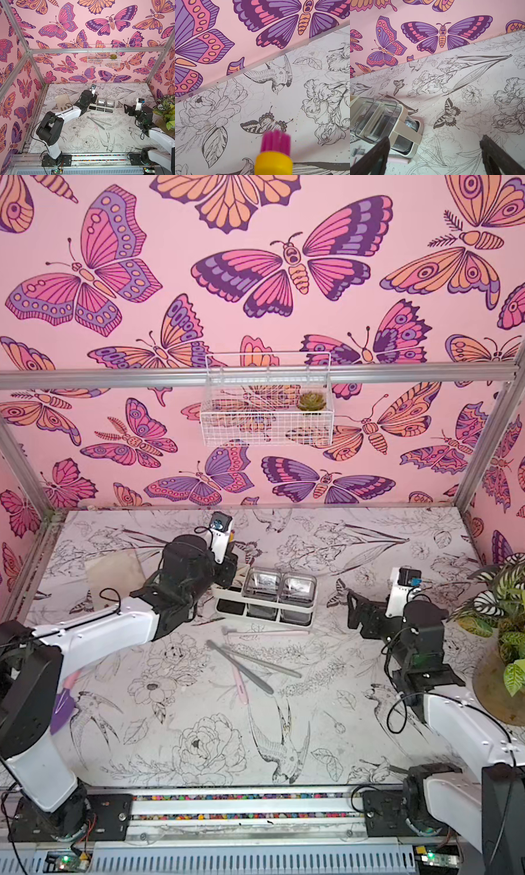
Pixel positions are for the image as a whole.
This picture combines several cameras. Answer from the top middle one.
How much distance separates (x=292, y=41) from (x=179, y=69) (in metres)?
0.280

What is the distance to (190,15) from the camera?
346 mm

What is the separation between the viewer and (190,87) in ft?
1.451

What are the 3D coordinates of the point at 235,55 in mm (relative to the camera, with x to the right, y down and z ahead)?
(-64, -73, 435)

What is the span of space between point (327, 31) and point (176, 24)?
0.376 metres

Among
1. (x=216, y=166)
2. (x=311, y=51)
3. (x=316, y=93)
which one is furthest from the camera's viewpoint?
(x=311, y=51)

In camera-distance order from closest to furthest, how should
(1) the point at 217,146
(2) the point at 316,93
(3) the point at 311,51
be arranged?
(1) the point at 217,146 < (2) the point at 316,93 < (3) the point at 311,51

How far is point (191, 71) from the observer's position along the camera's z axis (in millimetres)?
418

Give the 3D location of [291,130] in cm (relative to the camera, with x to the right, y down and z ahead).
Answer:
(5.1, 6.8, 31.8)

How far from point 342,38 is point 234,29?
0.874ft

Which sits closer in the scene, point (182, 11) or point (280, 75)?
point (182, 11)

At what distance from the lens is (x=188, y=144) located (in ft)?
1.116

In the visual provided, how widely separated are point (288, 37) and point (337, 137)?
0.880 feet

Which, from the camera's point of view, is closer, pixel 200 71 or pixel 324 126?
pixel 324 126

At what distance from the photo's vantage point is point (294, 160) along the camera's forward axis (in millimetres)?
286

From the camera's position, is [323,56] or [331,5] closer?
[323,56]

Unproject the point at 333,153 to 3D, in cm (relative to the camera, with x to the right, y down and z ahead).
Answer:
(11.0, 9.5, 28.1)

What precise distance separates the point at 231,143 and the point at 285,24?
0.933 ft

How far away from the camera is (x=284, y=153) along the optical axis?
7.5 centimetres

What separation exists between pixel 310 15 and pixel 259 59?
0.170 m

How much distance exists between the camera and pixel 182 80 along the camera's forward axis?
42.2 centimetres

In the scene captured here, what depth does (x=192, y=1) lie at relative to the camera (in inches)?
13.05

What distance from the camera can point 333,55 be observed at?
40.8 cm
